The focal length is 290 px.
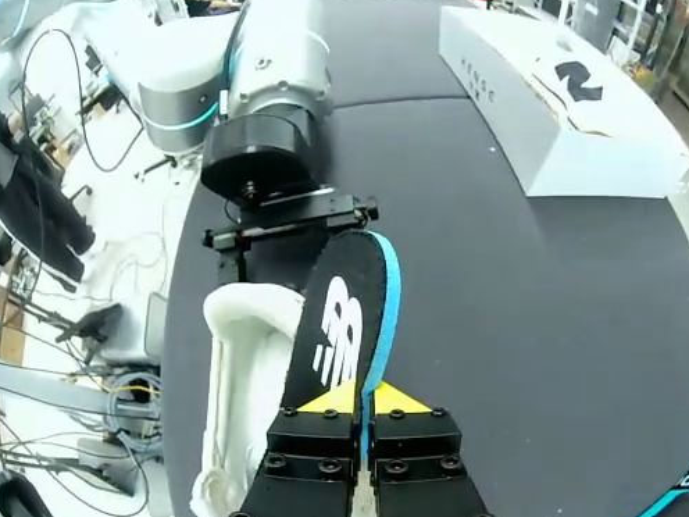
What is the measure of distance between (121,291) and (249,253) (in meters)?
1.531

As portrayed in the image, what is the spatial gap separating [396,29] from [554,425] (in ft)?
2.492

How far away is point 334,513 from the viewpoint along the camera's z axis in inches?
1.94

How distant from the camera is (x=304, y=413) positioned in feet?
0.277

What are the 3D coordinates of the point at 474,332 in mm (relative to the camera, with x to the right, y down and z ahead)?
(104, 59, 215)

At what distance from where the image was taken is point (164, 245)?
4.442ft

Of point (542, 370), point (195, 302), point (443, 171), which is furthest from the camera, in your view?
point (443, 171)

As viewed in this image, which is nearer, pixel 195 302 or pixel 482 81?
pixel 195 302

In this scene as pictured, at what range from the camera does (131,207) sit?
1.578 m

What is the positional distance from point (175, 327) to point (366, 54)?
53.8 centimetres

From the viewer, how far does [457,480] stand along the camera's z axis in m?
0.057

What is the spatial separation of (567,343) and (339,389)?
0.216 meters

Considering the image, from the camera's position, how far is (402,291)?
0.241m

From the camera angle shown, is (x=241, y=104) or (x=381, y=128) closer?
(x=241, y=104)

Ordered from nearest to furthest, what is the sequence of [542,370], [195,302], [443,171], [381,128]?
[542,370]
[195,302]
[443,171]
[381,128]

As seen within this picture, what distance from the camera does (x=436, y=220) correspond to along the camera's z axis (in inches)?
10.54

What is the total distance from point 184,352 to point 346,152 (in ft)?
0.915

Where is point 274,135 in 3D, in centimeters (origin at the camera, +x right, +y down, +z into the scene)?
(-4.1, -7.1, 15.6)

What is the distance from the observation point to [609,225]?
0.233m

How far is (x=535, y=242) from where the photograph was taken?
0.241m

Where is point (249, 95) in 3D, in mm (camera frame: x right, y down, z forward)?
(-80, -134, 206)

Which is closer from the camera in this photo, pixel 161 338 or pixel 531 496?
pixel 531 496

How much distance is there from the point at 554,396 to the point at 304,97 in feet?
1.056
